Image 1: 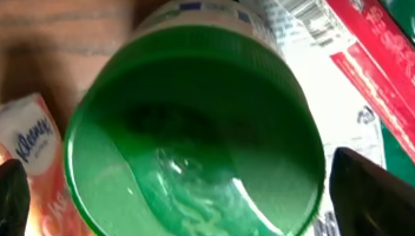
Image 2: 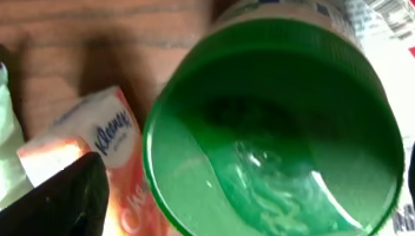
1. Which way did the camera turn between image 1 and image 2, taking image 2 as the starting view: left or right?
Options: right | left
right
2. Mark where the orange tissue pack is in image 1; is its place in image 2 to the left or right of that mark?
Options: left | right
right
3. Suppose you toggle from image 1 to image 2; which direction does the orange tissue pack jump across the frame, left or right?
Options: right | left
right
